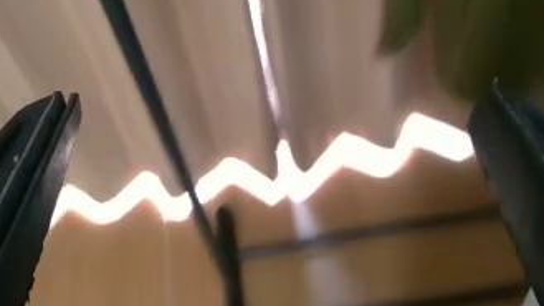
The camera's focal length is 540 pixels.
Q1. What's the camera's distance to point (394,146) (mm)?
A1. 1209mm.

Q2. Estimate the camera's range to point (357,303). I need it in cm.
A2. 105.4cm.

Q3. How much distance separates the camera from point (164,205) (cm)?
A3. 121.6cm.

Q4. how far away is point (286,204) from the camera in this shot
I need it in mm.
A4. 1188mm.

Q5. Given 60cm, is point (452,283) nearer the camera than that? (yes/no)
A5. No.

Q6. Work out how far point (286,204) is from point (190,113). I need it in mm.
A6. 295mm.

